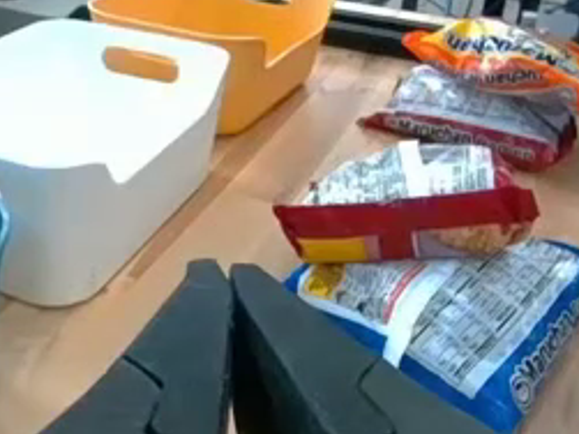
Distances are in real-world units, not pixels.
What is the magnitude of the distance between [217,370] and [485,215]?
27.9cm

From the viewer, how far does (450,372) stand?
0.310 metres

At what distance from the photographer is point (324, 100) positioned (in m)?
0.631

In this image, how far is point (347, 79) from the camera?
677mm

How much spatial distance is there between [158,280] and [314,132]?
22.8 centimetres

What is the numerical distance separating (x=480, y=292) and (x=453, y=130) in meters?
0.236

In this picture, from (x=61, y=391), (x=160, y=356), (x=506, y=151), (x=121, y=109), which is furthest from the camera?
(x=506, y=151)

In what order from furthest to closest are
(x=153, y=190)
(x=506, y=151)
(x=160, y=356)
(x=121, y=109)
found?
(x=506, y=151), (x=121, y=109), (x=153, y=190), (x=160, y=356)

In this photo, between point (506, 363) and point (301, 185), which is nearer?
point (506, 363)

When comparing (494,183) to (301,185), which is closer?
(494,183)

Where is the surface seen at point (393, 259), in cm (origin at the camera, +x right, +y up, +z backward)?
(4.5, -1.9, -35.0)

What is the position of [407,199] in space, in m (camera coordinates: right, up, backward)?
(0.049, 0.008, -0.336)

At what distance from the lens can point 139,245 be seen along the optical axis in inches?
15.69

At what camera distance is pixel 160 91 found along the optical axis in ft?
1.559

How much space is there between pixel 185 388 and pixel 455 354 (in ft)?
0.858

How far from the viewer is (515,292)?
352 millimetres

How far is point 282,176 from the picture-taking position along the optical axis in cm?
50.0

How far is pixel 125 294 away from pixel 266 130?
9.09 inches

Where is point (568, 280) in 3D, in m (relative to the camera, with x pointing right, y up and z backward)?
(0.126, -0.028, -0.372)

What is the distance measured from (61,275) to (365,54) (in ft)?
1.591

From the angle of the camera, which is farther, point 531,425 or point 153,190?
point 153,190

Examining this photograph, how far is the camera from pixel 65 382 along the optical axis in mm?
311

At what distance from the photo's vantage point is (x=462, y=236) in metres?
0.345
